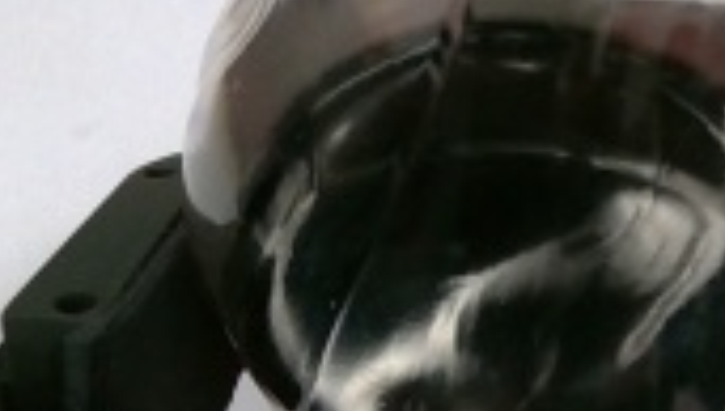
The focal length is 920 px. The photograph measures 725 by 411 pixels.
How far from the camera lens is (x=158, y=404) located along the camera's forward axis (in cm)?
8.3

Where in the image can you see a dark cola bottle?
(553, 311)

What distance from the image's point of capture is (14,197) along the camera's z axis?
19.6 cm

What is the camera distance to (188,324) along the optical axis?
3.51 inches

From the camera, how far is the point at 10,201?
19.5 cm

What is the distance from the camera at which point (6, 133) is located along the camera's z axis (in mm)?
203

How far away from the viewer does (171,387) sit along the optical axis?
0.086 metres
